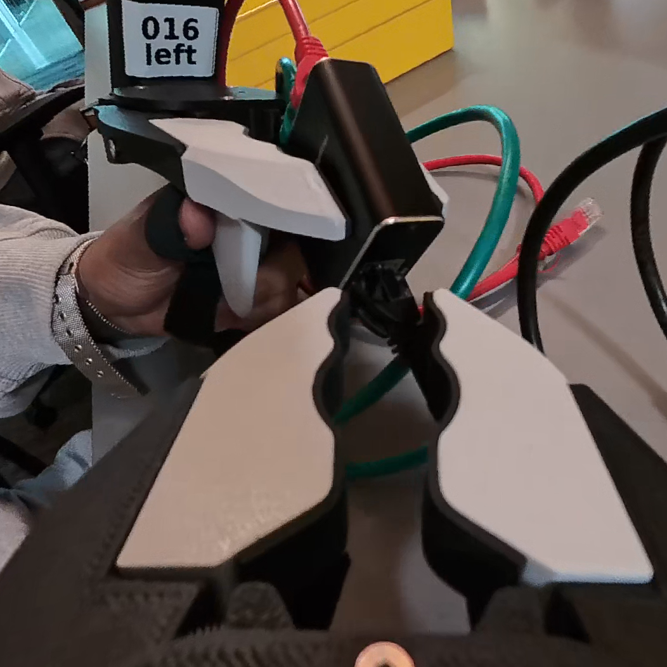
Determine whether the spot at pixel 265,36 is positioned farther from the camera than the spot at pixel 498,581.

Yes.

Determine whether the spot at pixel 406,113 is positioned farther from the camera than the spot at pixel 194,511.

Yes.

Determine whether the spot at pixel 586,368 is positioned farther from the camera than the spot at pixel 226,43.

No.

So how far away from us is the spot at pixel 68,343 in this picture? Use cm. Just the number.

26.5

